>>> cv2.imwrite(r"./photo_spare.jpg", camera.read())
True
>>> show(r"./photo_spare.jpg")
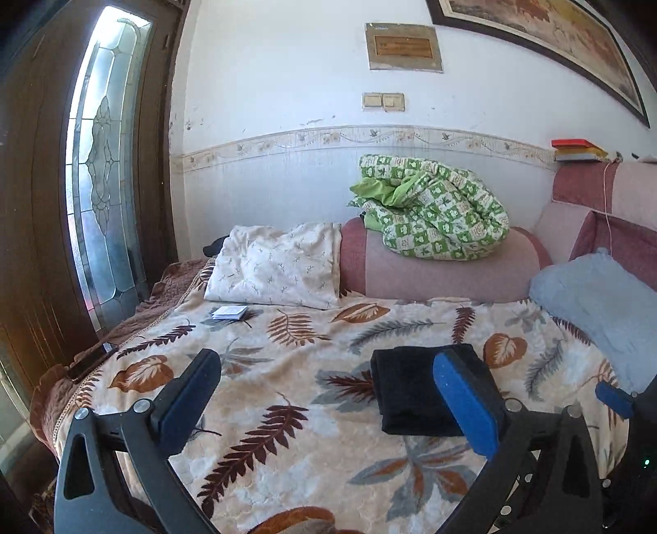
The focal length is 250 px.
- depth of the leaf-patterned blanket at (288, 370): 0.422 metres
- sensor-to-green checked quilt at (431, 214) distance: 0.657 metres
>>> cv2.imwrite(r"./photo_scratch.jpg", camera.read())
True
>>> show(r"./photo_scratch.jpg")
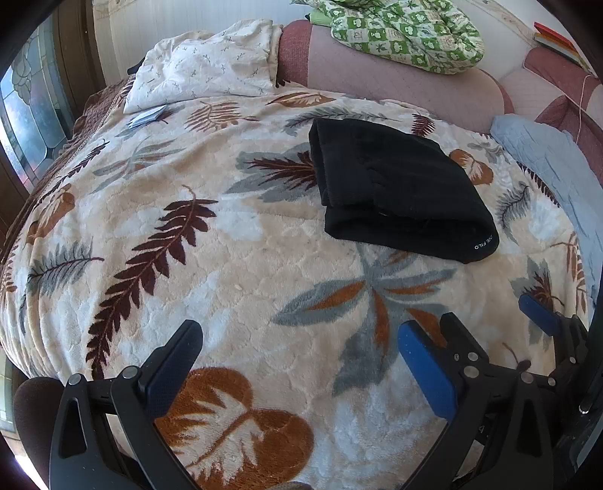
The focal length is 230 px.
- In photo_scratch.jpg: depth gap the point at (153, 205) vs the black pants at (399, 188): 0.037 metres
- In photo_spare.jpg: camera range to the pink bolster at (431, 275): 0.707 metres
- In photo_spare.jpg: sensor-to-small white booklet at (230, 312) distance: 0.600 metres
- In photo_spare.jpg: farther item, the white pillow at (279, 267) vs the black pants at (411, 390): The white pillow
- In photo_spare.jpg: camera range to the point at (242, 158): 1.006 metres
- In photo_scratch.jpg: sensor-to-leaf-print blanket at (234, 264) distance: 0.185 metres
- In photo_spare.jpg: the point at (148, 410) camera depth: 0.062 metres
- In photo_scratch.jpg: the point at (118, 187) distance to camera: 0.199 metres
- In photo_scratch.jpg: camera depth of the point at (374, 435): 0.119 metres
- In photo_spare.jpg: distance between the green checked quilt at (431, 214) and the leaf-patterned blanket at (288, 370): 0.553 metres
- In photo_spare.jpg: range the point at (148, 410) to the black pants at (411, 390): 0.314 metres
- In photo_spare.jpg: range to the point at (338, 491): 0.206 metres
